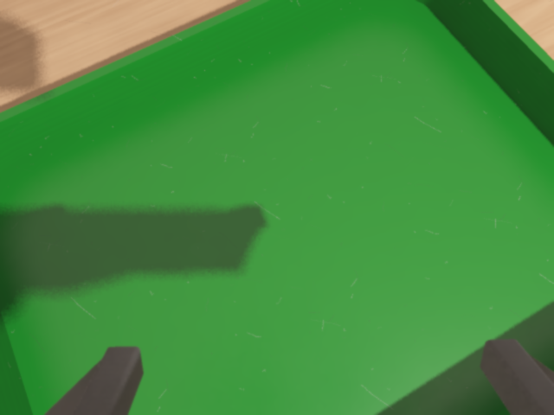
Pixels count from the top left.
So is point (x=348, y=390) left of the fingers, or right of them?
Right.

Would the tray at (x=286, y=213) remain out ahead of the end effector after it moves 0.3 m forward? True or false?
False.

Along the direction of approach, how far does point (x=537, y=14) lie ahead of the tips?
0.212 m.

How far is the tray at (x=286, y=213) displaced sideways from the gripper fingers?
Left 0.001 m.

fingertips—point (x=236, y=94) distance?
0.186 m.

